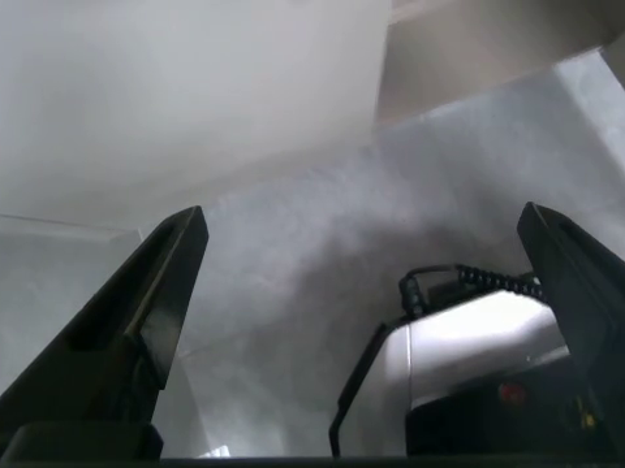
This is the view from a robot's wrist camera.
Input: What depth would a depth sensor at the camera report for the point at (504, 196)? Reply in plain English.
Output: The image puts the point at (504, 196) at a depth of 0.722 m.
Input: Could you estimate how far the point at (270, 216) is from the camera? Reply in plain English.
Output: The point at (270, 216) appears at a camera distance of 0.762 m.
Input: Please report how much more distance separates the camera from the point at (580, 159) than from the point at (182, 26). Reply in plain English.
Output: The difference in camera distance, the point at (580, 159) minus the point at (182, 26), is 0.486 m.
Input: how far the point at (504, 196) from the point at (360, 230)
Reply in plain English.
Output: The estimated distance from the point at (360, 230) to the point at (504, 196) is 0.258 m.
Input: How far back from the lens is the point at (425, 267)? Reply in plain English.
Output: The distance between the lens and the point at (425, 267) is 0.733 m.
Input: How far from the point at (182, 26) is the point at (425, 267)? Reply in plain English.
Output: The direct distance between the point at (425, 267) and the point at (182, 26) works out to 0.597 m.
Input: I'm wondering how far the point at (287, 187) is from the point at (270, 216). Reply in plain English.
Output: As the crow flies, the point at (270, 216) to the point at (287, 187) is 0.059 m.
